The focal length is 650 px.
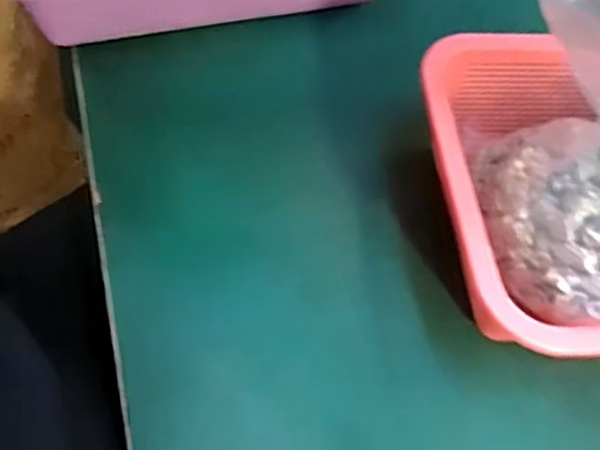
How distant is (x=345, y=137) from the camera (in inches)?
17.05

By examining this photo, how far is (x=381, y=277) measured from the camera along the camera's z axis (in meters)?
0.395

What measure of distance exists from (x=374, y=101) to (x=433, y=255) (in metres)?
0.116

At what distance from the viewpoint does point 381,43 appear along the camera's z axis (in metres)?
0.465

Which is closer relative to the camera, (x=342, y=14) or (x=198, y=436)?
(x=198, y=436)

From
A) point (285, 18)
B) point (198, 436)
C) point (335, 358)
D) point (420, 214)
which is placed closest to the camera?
point (198, 436)

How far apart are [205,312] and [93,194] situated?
0.096 meters

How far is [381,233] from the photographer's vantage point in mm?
410

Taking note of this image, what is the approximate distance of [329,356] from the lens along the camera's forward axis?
14.33 inches

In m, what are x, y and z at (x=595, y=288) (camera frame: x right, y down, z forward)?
(0.148, 0.031, 0.340)

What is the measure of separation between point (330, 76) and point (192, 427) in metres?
0.247

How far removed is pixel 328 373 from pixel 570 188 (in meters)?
0.161

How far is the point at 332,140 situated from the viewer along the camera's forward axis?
0.430 meters

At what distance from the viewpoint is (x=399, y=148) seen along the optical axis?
1.429 ft

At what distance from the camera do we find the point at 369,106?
443 millimetres

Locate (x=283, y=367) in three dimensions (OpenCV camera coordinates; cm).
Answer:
(-1.0, 7.6, 35.6)

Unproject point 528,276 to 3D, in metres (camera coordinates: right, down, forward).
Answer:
(0.118, 0.026, 0.349)

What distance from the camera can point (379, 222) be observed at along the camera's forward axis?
1.355 ft

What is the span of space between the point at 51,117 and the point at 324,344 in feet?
2.566

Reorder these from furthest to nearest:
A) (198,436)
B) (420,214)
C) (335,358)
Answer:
(420,214), (335,358), (198,436)

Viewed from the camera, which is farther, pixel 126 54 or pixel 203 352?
pixel 126 54

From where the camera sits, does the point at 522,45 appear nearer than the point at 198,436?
No

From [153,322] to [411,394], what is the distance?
0.475ft
